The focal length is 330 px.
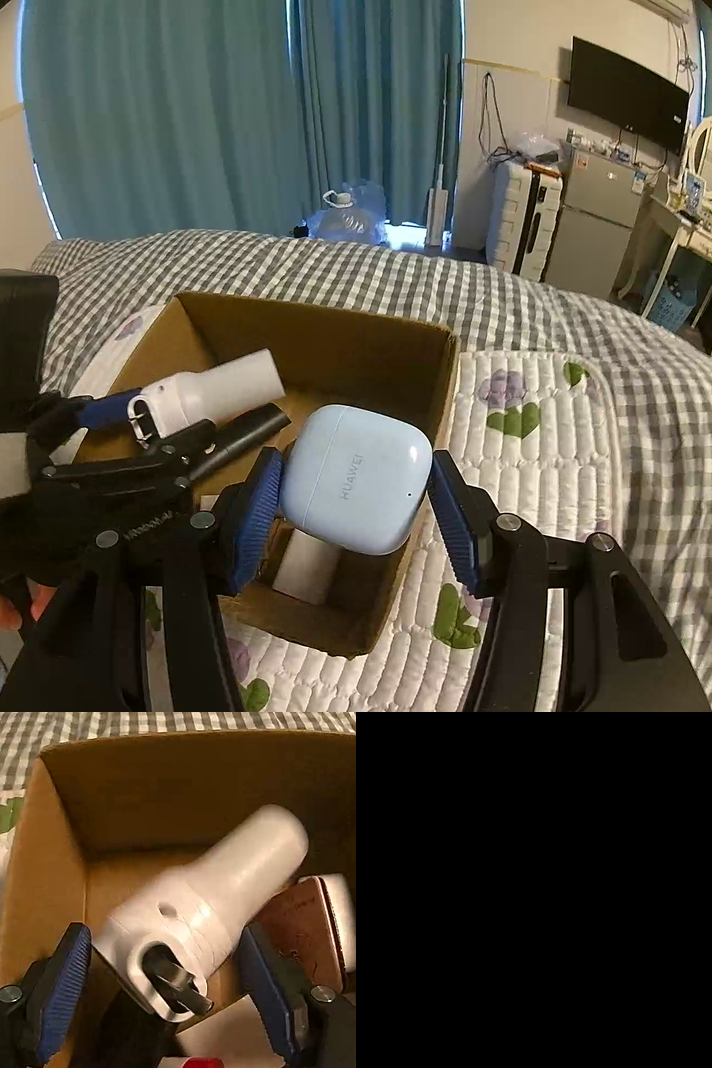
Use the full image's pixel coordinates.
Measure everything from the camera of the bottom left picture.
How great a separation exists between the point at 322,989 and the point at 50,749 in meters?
0.151

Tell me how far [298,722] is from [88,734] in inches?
8.86

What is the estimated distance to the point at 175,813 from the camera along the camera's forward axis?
0.661 ft

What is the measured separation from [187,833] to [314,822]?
3.73 inches

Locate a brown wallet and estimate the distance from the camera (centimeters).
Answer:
(306, 935), 17.0 centimeters

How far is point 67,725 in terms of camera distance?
0.994 ft

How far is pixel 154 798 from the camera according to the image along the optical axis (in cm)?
18.5

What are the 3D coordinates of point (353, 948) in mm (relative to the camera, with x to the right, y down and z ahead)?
(104, 38, 176)

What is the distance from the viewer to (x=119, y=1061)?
0.464 feet

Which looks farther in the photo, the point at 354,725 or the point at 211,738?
the point at 354,725

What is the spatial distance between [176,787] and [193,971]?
0.114 metres

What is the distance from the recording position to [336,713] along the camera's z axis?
31.9 centimetres

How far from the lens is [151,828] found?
21.3 centimetres

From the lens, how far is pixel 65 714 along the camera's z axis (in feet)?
1.021

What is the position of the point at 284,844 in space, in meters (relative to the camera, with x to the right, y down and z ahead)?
(0.044, -0.018, 0.130)

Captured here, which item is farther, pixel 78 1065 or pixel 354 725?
pixel 354 725

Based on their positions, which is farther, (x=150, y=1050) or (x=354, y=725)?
(x=354, y=725)

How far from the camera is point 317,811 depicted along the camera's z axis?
0.696 feet

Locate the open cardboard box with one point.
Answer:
(231, 775)
